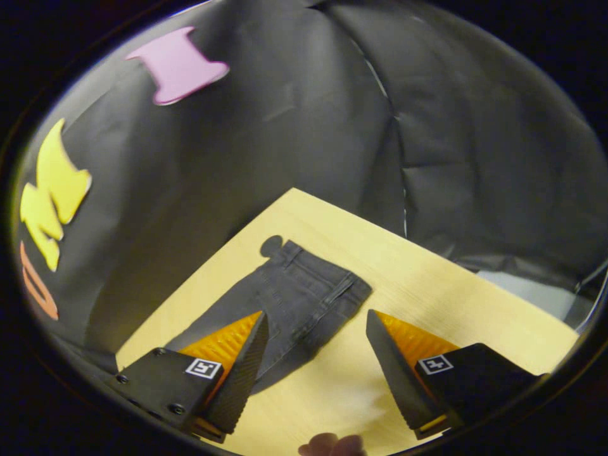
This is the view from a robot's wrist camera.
Query: Give the depth of the spot at pixel (376, 204) relative to the camera. Report lengths in inches. Use a full sentence.
Result: The picture puts the spot at pixel (376, 204) at a depth of 29 in.
Query: Depth reading at the spot at pixel (193, 176)? Report lengths in inches. Use a full sentence.
Result: The camera is separated from the spot at pixel (193, 176) by 16 in.
Query: What depth does the camera see the spot at pixel (479, 296) at? Report lengths in inches. Use a full sentence.
Result: Looking through the camera, the spot at pixel (479, 296) is about 7 in away.
Query: Tell me the distance between the spot at pixel (405, 329) and the spot at pixel (360, 121). Report lengths in inches. Use a full sentence.
Result: The straight-line distance between the spot at pixel (405, 329) and the spot at pixel (360, 121) is 26 in.
Query: Compute the depth of the spot at pixel (285, 384) in camera coordinates. Report lengths in inches. Use a full sentence.
Result: The spot at pixel (285, 384) appears at a camera distance of 8 in.
Query: Of the spot at pixel (360, 121) and the spot at pixel (405, 329), which one is farther from the camera? Use a full sentence.
Result: Of the spot at pixel (405, 329) and the spot at pixel (360, 121), the one farther from the camera is the spot at pixel (360, 121).
Query: the depth at the spot at pixel (417, 313)? Report lengths in inches. Use a full sentence.
Result: The distance from the camera to the spot at pixel (417, 313) is 9 in.
Query: Give the 3D distance separating the spot at pixel (479, 296) and the spot at pixel (193, 176). Report lengths in inches. Use a full sentence.
Result: Between the spot at pixel (479, 296) and the spot at pixel (193, 176), the distance is 24 in.
